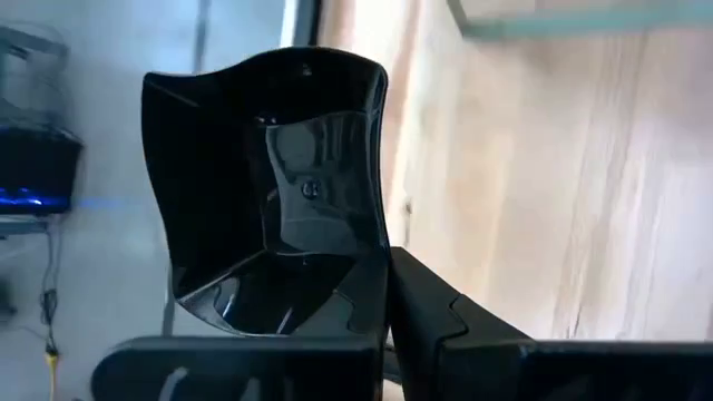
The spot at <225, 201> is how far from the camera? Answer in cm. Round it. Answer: about 15 cm
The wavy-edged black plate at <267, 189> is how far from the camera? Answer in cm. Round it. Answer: about 15 cm
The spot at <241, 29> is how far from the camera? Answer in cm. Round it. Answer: about 156 cm
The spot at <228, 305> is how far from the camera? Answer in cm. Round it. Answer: about 13 cm
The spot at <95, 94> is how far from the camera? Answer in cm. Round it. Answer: about 212 cm
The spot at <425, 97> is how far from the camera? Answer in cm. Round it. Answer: about 28 cm
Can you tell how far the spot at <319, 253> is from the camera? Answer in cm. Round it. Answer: about 15 cm
